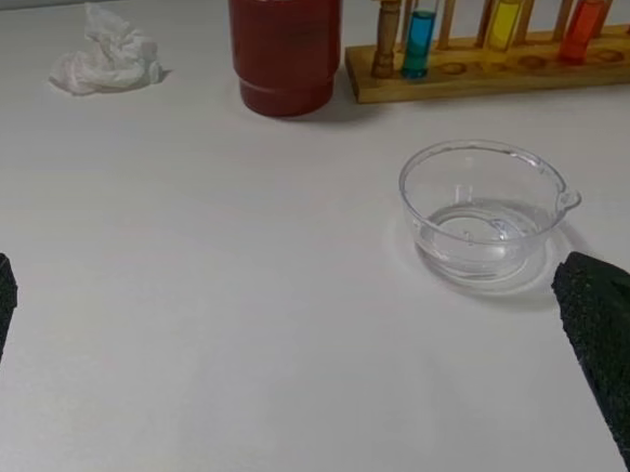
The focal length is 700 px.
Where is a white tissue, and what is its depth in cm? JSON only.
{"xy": [113, 67], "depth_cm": 54.6}
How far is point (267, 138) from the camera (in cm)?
48.5
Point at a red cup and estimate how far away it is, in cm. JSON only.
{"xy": [286, 29], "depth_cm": 45.1}
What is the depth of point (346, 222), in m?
0.42
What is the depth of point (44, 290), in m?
0.40
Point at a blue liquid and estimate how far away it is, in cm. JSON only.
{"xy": [420, 22], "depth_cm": 48.0}
